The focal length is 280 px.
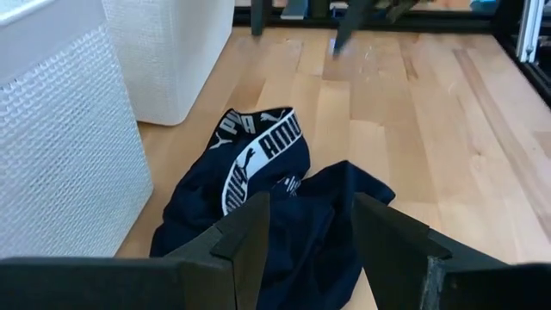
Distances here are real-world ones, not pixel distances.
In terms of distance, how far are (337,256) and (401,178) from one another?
0.475 ft

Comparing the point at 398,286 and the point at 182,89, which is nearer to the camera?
the point at 398,286

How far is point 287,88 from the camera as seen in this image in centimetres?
45.1

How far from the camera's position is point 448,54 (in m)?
0.507

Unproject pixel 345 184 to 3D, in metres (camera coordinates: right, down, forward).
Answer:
(0.066, 0.026, 0.271)

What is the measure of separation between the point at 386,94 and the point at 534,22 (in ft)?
1.009

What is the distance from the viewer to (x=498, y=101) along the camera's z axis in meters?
0.408

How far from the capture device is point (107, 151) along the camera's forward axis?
0.218 meters

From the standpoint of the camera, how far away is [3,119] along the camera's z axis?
13.4 cm

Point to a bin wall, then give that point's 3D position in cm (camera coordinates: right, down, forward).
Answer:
[70,155], at (-13.6, -0.2, 18.1)

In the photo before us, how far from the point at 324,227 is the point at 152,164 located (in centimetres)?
23.0

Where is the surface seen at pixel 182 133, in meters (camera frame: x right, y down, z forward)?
(-0.131, -0.034, 0.385)

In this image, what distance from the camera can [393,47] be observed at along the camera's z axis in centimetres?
53.3

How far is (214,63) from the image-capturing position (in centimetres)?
50.1

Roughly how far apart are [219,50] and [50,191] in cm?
41.4

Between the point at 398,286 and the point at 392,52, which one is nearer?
the point at 398,286

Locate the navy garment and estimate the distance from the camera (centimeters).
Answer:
(259, 184), 27.8 centimeters

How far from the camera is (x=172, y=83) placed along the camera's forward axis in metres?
0.341

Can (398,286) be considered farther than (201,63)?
No
